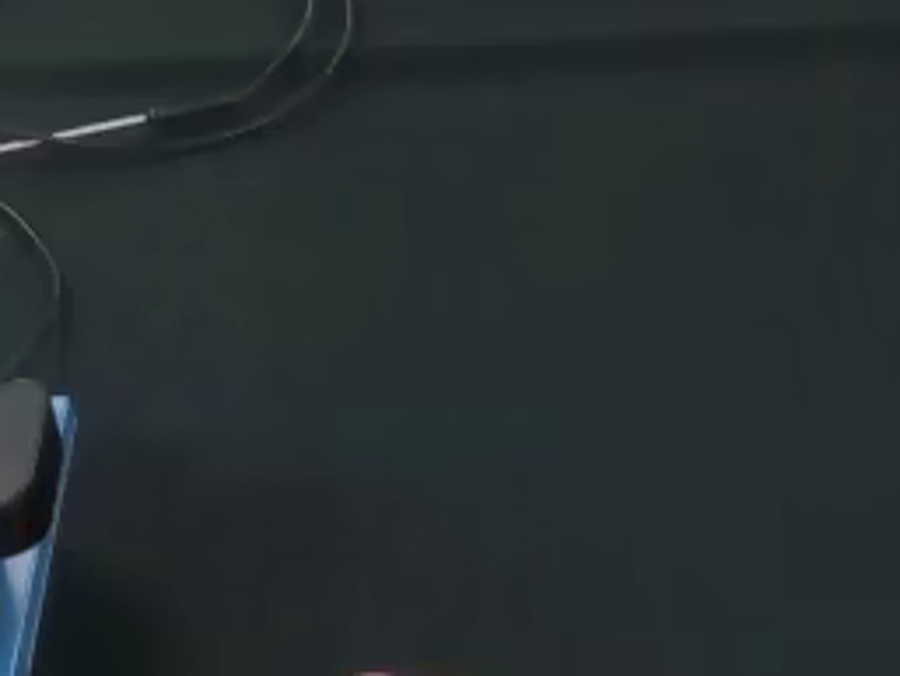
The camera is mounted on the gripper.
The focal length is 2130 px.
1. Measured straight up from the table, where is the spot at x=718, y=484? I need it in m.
0.000 m
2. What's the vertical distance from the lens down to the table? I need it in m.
0.495 m
